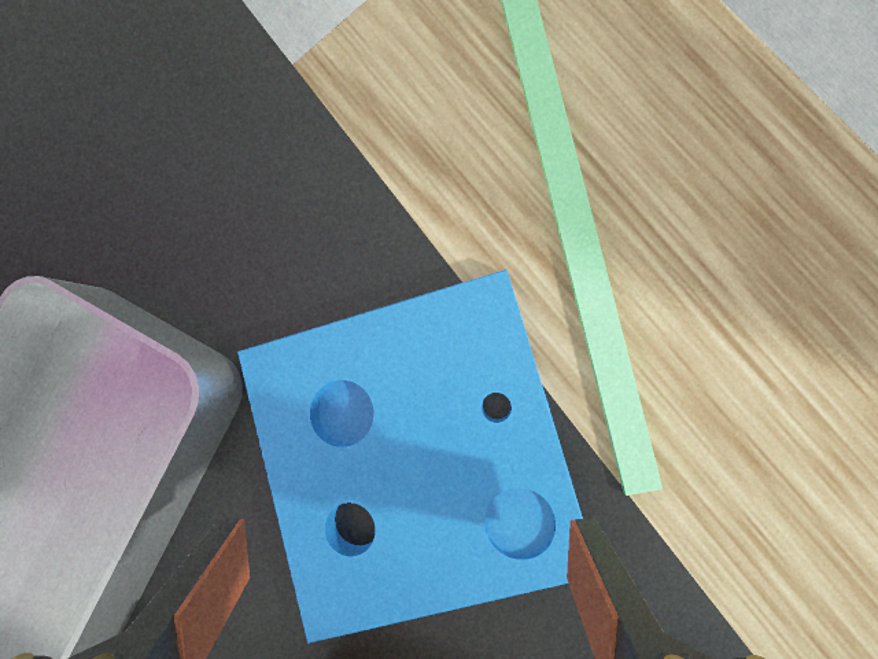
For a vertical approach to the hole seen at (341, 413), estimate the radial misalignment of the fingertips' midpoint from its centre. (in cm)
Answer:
4.6 centimetres.
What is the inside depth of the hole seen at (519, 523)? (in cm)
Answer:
0.3 centimetres.
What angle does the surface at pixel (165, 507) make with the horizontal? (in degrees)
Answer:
90 degrees.
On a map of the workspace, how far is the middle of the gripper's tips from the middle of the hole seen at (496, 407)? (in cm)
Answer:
4.6 centimetres.
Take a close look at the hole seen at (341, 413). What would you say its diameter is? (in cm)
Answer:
2.3 centimetres.
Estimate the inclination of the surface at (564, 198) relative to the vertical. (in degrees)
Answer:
90 degrees.
